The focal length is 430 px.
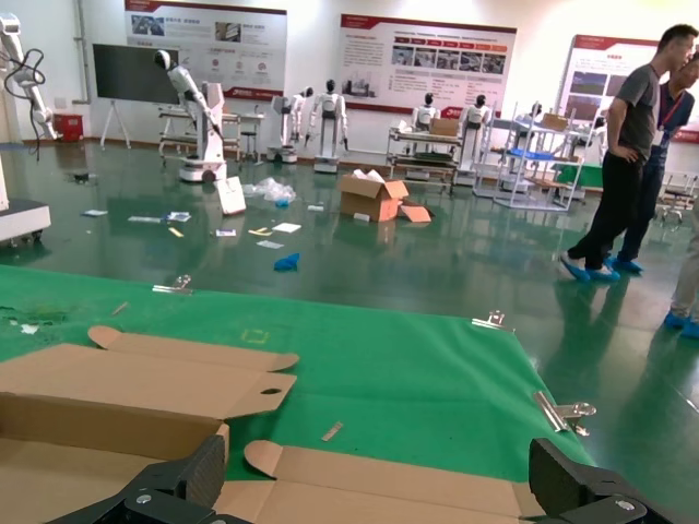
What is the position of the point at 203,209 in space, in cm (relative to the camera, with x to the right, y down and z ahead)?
(-144.5, -54.6, 417.1)

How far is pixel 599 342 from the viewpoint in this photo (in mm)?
2393

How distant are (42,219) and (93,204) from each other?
1012 millimetres

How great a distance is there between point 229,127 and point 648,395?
19.147ft

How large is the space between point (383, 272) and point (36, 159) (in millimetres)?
4913

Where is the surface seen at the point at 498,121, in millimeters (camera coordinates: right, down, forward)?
(1939, -1894, 5630)

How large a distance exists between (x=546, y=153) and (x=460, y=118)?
1204 millimetres

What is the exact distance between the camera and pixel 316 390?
1.847 ft

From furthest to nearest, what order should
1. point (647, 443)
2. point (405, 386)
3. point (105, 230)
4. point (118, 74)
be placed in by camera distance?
point (118, 74) → point (105, 230) → point (647, 443) → point (405, 386)

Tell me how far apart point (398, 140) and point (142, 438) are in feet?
18.74

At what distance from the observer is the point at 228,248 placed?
327.9 cm

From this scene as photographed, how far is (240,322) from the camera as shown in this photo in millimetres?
717

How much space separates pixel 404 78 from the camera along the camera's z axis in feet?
18.74

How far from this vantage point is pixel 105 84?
5766mm

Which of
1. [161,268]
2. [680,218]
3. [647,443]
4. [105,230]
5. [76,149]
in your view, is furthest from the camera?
[76,149]

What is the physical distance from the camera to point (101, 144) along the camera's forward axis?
662.2 centimetres

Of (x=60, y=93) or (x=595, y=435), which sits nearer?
(x=595, y=435)

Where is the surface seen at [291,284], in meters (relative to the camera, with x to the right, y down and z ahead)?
(-0.391, 0.125, 2.763)

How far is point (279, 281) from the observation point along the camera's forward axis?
280.0 centimetres

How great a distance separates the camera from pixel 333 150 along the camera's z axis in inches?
238.16

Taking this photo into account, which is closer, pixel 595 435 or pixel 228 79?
pixel 595 435

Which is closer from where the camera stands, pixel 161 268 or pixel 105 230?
pixel 161 268

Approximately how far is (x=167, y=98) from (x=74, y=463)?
6.33 meters
